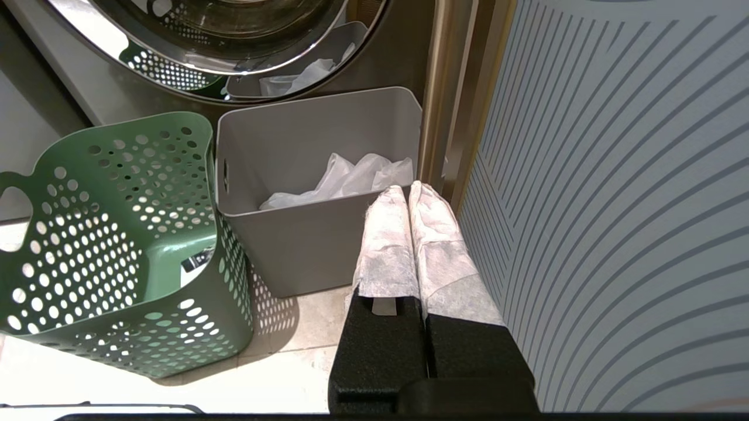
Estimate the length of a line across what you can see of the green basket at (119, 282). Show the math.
Real size ≈ 42.2 cm
Edge pixels: (90, 129), (137, 373)
Apparent size = √((137 − 90)² + (373 − 129)²) = 248 px
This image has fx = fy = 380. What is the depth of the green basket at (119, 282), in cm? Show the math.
Distance from the camera = focal length × real size / apparent size = 380 × 42.2 / 248 = 64.7 cm
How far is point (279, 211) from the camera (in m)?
0.55
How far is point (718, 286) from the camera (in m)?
0.16
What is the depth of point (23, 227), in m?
0.89
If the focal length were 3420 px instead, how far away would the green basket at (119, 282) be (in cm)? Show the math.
Distance from the camera = focal length × real size / apparent size = 3420 × 42.2 / 248 = 582.0 cm
